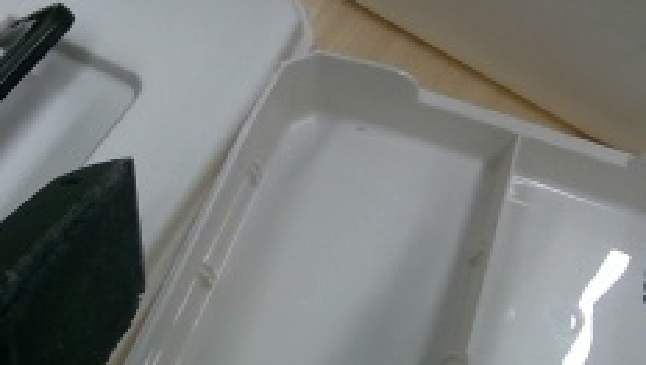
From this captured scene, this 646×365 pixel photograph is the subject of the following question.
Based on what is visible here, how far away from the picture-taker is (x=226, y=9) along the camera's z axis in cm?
21.7

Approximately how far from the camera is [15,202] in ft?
0.630

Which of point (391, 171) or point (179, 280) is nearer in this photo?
point (179, 280)

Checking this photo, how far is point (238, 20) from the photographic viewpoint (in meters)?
0.215

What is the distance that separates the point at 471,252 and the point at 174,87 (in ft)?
0.380

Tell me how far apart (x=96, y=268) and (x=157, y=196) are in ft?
0.341

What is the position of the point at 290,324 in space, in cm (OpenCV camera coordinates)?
(-1.0, 4.5, 19.7)

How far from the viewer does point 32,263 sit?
0.069 meters

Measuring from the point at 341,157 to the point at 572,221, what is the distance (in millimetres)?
87

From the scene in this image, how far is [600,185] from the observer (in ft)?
0.701

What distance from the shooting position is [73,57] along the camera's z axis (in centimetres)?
21.0

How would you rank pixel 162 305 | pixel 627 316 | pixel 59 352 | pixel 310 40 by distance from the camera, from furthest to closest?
pixel 310 40 → pixel 627 316 → pixel 162 305 → pixel 59 352

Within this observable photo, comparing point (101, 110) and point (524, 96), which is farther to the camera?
point (524, 96)

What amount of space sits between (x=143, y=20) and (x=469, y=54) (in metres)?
0.122

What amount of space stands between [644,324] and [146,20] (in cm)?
20.1

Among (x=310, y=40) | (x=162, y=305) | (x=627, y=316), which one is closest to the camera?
(x=162, y=305)

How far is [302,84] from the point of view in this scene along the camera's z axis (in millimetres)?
213

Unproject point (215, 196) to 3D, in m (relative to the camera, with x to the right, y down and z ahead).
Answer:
(-0.033, 0.004, 0.189)

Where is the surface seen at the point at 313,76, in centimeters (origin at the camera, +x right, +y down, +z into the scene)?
(-0.3, -3.7, 21.1)

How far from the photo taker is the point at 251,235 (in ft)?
0.687

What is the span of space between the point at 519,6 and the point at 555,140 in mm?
48

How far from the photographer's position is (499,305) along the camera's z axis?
202 millimetres
